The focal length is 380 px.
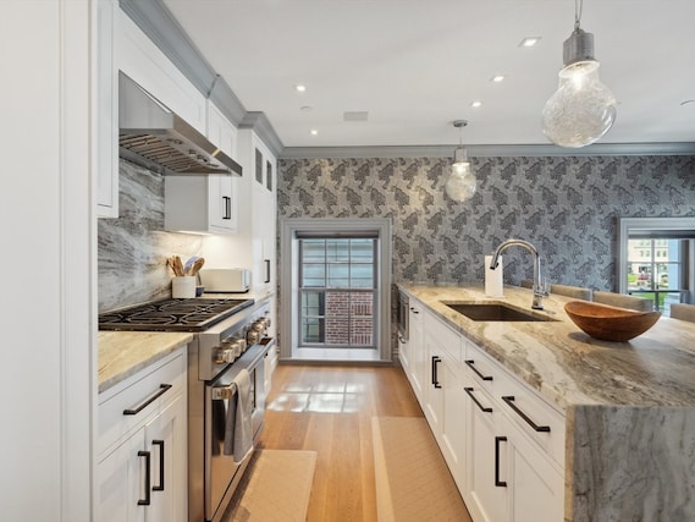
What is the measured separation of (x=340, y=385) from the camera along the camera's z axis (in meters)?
3.76

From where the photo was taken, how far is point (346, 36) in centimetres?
223

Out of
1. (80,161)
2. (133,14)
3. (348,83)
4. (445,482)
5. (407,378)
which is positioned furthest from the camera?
(407,378)

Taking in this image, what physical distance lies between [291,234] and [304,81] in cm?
203

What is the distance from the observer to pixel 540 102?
3.24 meters

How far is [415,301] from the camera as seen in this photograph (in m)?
3.24

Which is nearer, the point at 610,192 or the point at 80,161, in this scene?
the point at 80,161

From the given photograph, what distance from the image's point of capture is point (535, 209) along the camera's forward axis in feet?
15.1

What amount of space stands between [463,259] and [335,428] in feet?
8.61

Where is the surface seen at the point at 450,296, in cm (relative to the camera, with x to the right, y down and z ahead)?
(79, 27, 295)

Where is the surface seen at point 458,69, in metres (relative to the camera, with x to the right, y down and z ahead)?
(0.77, -1.33, 2.65)

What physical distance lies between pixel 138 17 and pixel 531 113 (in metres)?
3.19

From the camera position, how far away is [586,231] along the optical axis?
4.60 meters

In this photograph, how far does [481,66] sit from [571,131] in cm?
125

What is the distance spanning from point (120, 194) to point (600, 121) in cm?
237

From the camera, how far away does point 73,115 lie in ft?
2.56

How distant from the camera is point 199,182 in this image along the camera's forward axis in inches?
103

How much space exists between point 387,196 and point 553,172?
200 cm

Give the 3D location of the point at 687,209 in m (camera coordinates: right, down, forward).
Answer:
(4.00, -0.61, 4.58)

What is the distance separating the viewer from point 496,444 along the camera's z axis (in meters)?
1.27

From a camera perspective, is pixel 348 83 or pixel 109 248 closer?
pixel 109 248

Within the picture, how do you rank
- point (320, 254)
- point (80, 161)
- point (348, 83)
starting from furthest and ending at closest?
point (320, 254) > point (348, 83) > point (80, 161)

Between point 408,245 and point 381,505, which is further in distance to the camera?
point 408,245
